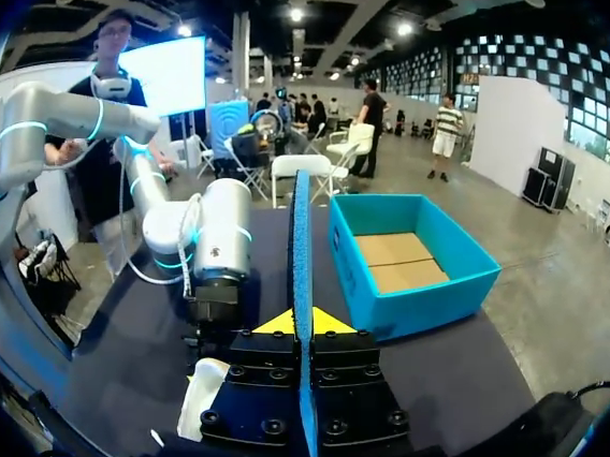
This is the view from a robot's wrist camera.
- camera range to pixel column 375, row 144: 3.05 metres
- pixel column 446, row 183–pixel column 265, row 183 distance: 3.23 metres
- camera range gap pixel column 338, row 72 over pixel column 233, row 112: 3.22 metres
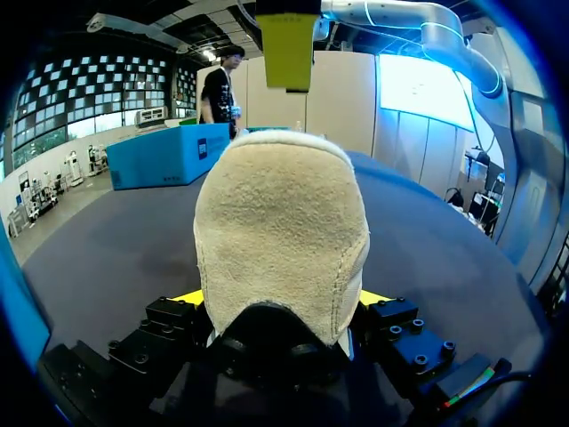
- camera range to pixel column 275, row 194: 0.06 metres
- pixel column 275, row 194–pixel column 292, row 286 distance: 0.03 metres
- camera range gap pixel column 201, row 177 over pixel column 292, row 286: 0.39 metres
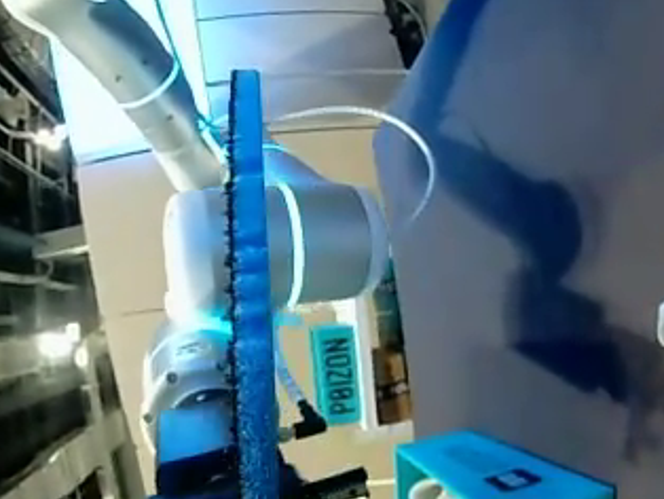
- camera range to pixel column 379, row 51: 2.39 metres
- pixel column 559, row 419–pixel column 491, row 113 distance: 0.39 metres
- camera range gap pixel column 449, row 220 over pixel column 559, row 419: 0.28 metres
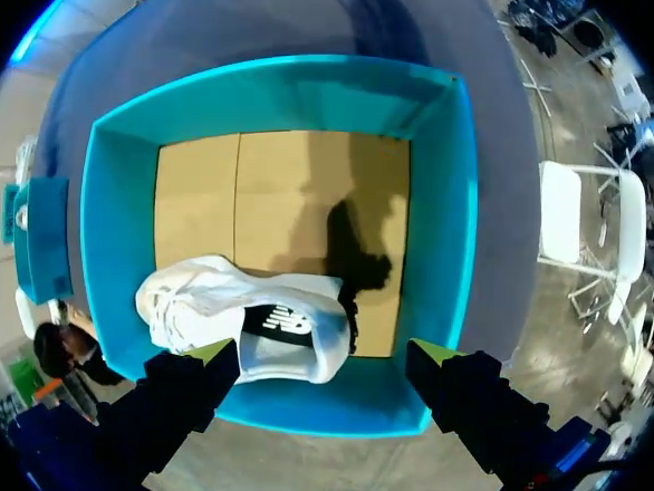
- camera range to pixel column 338, row 340: 0.18 metres
- pixel column 338, row 340–pixel column 280, row 136 distance: 0.24 metres
- camera range gap pixel column 159, row 210 over pixel column 153, row 131: 0.07 metres
